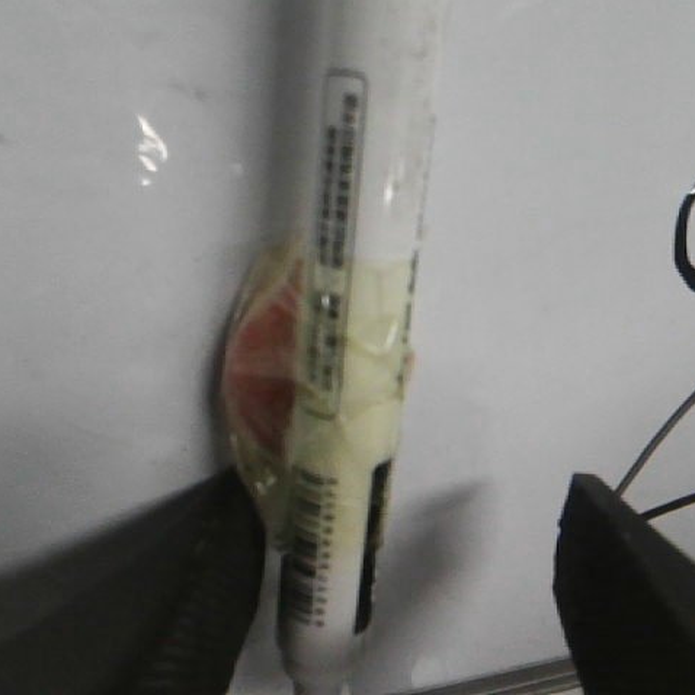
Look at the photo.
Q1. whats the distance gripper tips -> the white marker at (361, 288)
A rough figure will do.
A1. Close to 5 centimetres.

